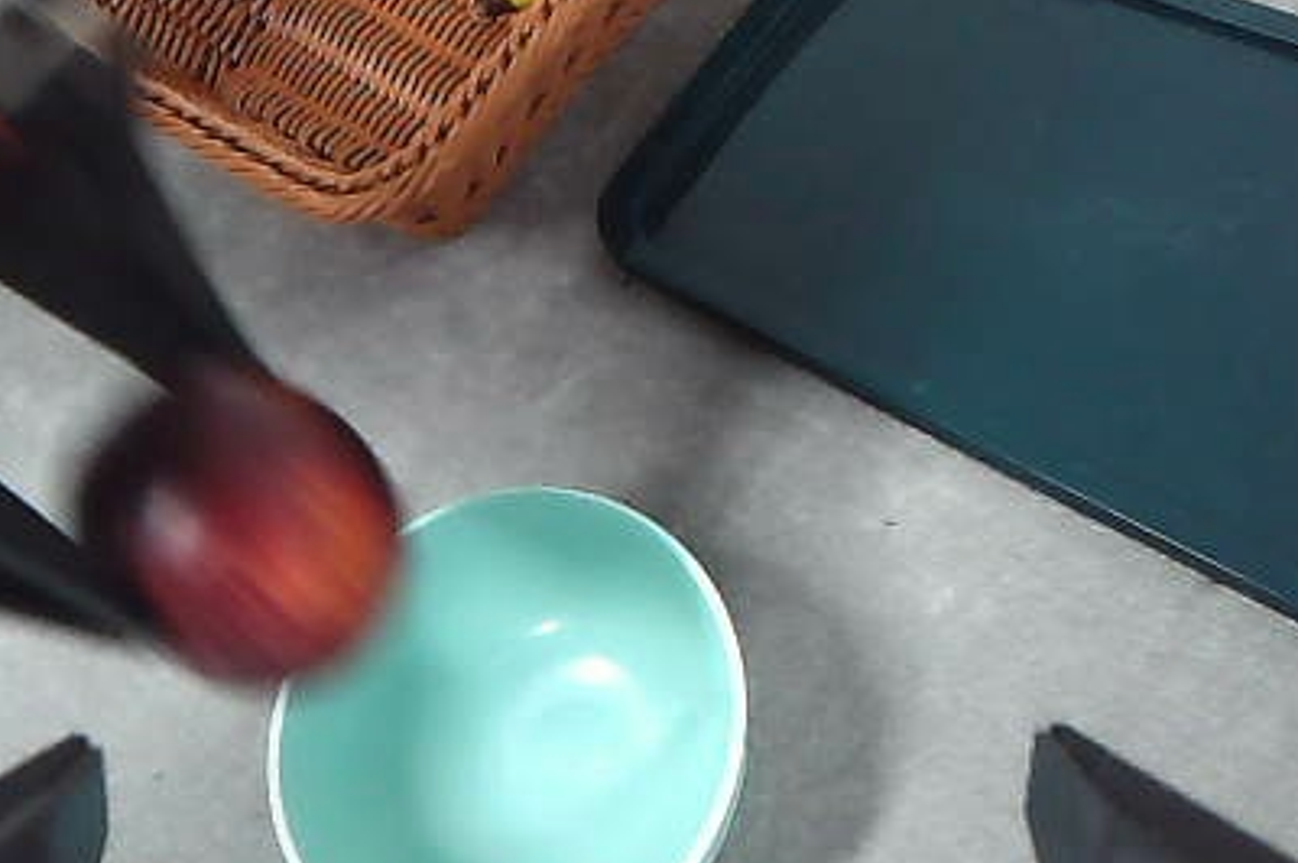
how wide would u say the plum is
53 millimetres
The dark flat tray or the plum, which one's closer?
the plum
